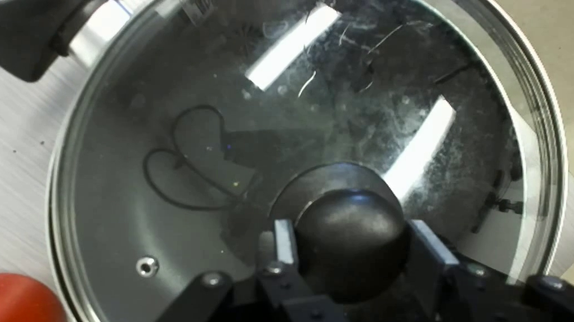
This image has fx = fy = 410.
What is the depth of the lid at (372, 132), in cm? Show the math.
Real size ≈ 24.6 cm
Edge pixels: (51, 200), (552, 95)
Size in pixels = √((552 − 51)² + (200 − 95)²) = 512 px
Distance = focal length × real size ÷ size in pixels = 410 × 24.6 ÷ 512 = 19.7 cm
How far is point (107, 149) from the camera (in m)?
0.194
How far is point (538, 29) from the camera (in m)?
1.303
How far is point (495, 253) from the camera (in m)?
0.218
